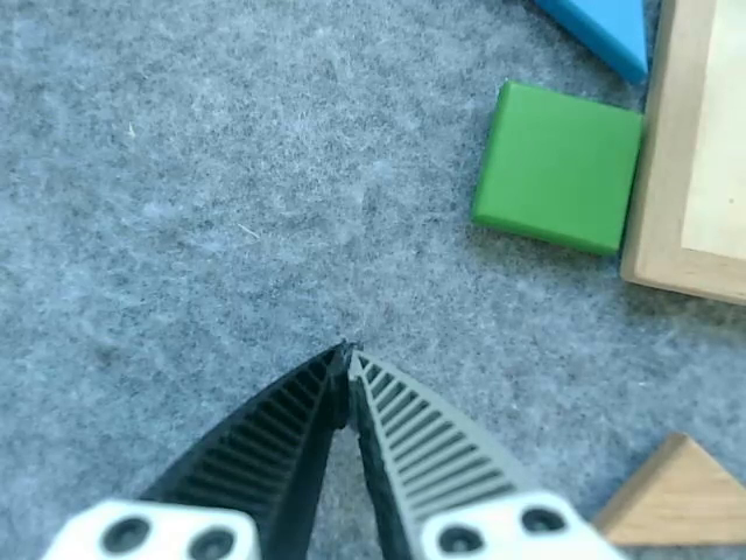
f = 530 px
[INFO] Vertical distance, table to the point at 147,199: 0 mm
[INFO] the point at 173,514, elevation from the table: 59 mm
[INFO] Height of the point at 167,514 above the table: 59 mm
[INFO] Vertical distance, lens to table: 133 mm
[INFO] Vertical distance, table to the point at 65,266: 0 mm
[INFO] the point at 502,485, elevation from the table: 51 mm
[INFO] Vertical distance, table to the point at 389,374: 18 mm
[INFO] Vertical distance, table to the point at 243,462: 42 mm
